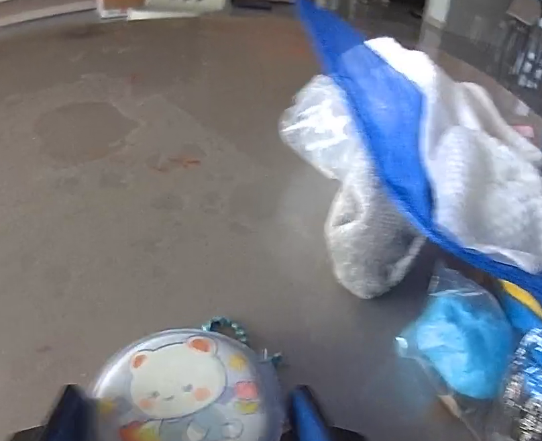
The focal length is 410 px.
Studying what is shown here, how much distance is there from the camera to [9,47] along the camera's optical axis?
406 mm

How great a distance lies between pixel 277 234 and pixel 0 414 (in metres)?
0.142

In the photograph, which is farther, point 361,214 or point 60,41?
point 60,41

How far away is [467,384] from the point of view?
12.5 cm

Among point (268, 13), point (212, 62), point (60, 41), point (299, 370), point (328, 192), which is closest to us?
point (299, 370)

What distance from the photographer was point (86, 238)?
0.176 meters

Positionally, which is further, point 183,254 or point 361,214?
point 183,254

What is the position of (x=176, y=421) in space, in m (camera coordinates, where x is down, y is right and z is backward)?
(0.052, -0.024, -0.096)

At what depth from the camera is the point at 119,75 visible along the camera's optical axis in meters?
0.329

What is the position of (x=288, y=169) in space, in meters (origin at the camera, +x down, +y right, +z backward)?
(-0.030, 0.011, -0.242)

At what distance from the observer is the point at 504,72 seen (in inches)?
104.83

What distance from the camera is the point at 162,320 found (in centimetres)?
14.9

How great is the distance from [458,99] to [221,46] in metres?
0.308

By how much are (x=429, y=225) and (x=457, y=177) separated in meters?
0.030

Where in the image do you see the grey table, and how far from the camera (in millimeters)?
(48, 185), 202 millimeters

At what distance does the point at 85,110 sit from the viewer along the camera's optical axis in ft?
0.896

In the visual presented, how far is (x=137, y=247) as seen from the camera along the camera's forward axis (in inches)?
6.93

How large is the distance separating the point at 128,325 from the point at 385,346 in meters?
0.102
